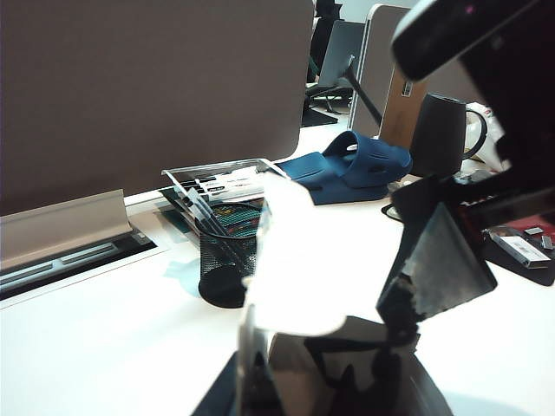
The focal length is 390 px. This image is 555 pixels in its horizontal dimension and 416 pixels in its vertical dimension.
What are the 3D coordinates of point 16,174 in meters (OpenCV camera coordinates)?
(-0.355, -0.046, 0.523)

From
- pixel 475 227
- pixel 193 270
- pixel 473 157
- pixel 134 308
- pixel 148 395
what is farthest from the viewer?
pixel 473 157

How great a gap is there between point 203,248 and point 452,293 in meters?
0.349

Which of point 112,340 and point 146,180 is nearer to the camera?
point 112,340

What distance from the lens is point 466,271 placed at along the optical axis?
0.558ft

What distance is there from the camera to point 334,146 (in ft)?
2.592

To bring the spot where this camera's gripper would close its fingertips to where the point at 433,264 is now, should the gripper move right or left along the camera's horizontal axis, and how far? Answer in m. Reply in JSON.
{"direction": "right", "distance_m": 0.068}

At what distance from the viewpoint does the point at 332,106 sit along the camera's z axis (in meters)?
1.463

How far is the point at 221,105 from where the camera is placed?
2.297ft

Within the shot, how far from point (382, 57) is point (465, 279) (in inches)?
35.26

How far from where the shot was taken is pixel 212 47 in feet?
2.104

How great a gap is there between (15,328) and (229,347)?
225 millimetres

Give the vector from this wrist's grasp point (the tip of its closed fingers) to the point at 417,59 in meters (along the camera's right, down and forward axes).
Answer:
(0.065, -0.101, 0.072)

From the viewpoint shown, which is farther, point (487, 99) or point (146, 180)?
point (146, 180)

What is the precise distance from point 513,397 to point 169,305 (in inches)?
14.81

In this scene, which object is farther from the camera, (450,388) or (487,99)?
(450,388)

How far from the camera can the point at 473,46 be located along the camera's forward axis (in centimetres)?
15.7

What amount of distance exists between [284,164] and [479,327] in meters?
0.432

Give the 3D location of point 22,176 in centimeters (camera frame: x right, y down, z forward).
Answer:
(-35.0, -4.4, 52.9)

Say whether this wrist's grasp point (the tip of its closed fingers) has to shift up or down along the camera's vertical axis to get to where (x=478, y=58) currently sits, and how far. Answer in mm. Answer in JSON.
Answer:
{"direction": "up", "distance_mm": 100}

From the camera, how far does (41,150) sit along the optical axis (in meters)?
0.531

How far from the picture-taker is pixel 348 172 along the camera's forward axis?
0.723 m

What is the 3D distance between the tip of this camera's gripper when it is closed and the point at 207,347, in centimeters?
34.4

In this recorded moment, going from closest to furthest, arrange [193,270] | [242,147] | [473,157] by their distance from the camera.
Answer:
1. [193,270]
2. [242,147]
3. [473,157]

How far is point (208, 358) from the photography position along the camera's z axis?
0.400m

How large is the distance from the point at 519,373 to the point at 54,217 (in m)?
0.602

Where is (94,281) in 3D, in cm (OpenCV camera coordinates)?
(-23.7, 9.0, 49.2)
